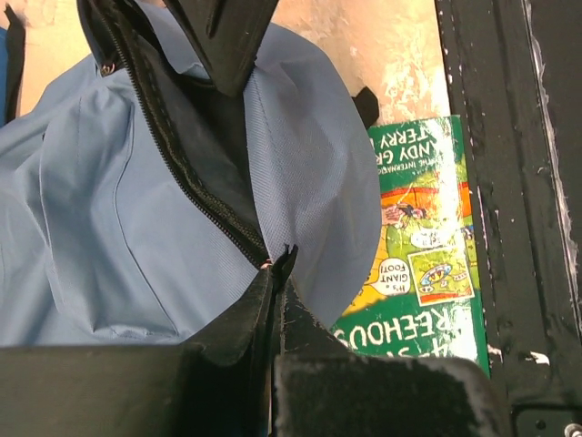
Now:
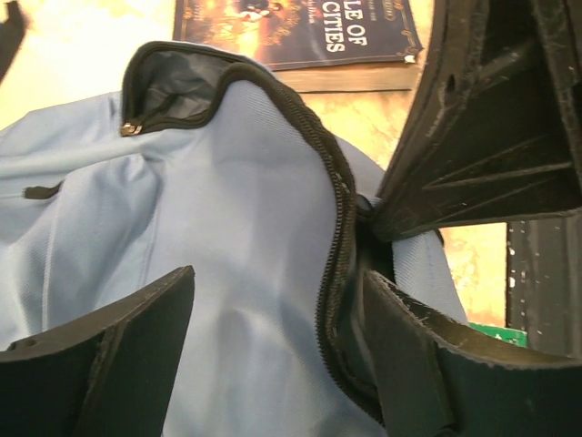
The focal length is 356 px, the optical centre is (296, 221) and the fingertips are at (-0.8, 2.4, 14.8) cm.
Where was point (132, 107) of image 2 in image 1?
[102, 52]
